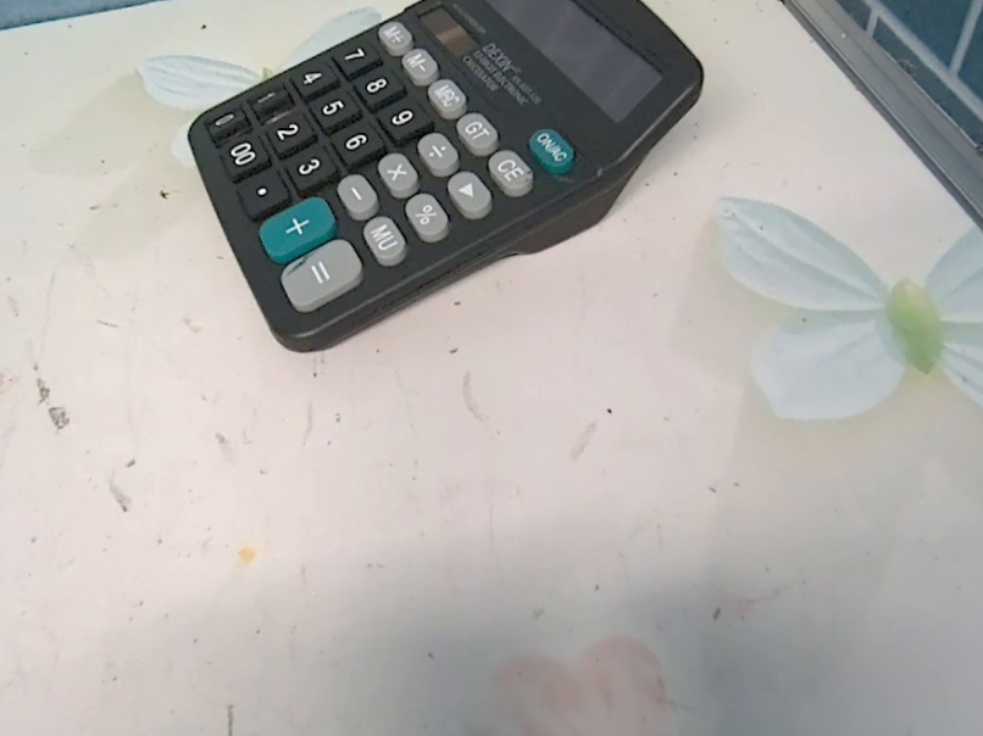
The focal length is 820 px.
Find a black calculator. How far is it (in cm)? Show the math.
Position in the image: (446, 143)
Opposite edges: (240, 266), (651, 12)
Span in pixels = √((651 - 240)² + (266 - 12)²) = 483 px
Physical span ≈ 14.8 cm
Depth = focal length · physical span / span in pixels = 820 · 14.8 / 483 = 25.1 cm
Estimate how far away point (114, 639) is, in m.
0.192
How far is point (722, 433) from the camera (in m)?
0.214
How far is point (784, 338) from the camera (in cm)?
23.2
